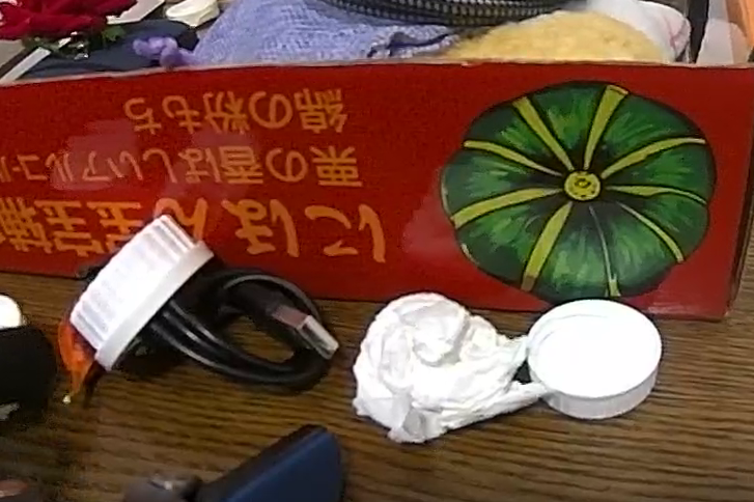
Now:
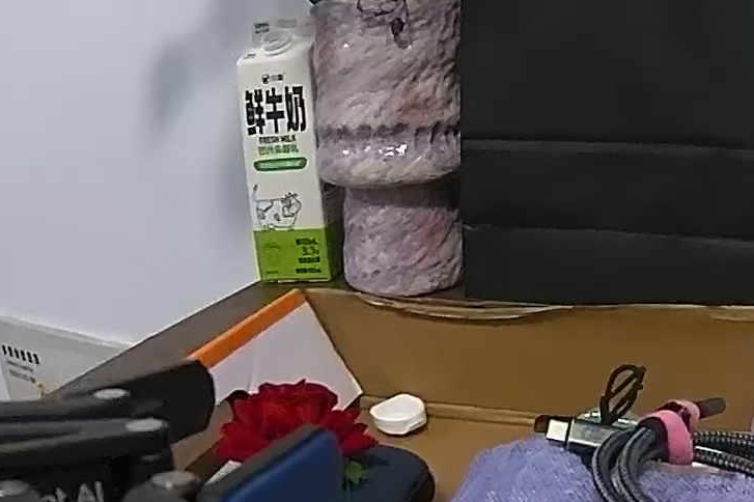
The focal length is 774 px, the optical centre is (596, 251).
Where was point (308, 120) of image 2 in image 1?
out of view
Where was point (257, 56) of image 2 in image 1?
out of view
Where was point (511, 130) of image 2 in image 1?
out of view
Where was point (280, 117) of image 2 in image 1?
out of view
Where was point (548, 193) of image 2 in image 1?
out of view
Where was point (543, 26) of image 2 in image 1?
out of view
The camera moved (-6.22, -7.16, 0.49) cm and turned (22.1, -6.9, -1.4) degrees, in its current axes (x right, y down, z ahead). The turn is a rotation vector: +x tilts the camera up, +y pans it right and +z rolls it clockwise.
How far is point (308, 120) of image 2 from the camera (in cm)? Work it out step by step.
Same point in image 1: out of view, so can't triangulate
Estimated depth ≈ 62.2 cm
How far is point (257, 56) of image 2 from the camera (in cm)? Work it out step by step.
Same point in image 1: out of view, so can't triangulate
Estimated depth ≈ 61.4 cm
